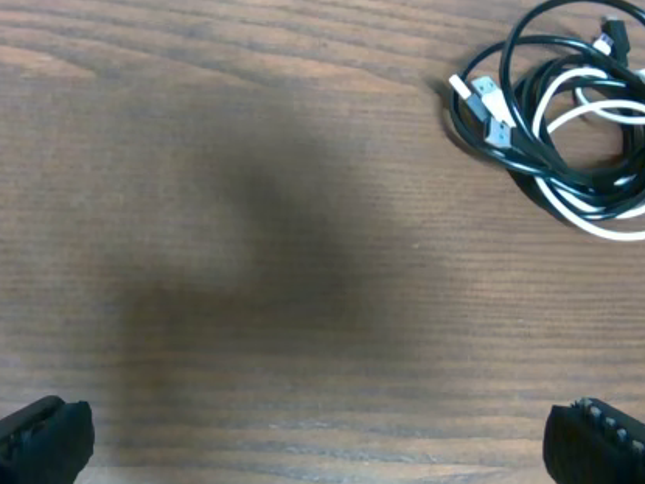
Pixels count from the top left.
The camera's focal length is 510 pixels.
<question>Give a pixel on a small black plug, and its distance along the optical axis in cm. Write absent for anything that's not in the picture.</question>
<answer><614, 36>, 29.3 cm</answer>
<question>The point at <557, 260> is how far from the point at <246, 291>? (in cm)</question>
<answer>around 14.9 cm</answer>
